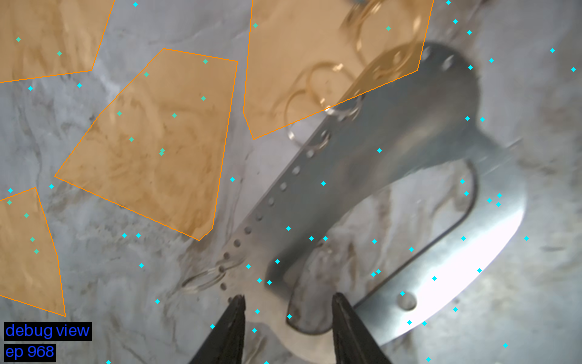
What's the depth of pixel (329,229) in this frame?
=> around 9.6 cm
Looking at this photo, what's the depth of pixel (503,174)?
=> around 7.3 cm
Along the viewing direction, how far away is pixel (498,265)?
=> around 7.5 cm
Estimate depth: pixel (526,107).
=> around 7.0 cm
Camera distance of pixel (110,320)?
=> around 16.0 cm
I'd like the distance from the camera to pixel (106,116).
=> around 14.6 cm
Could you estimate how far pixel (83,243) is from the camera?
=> around 16.5 cm
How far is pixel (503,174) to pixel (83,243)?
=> around 26.5 cm
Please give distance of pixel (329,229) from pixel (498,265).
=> around 6.3 cm
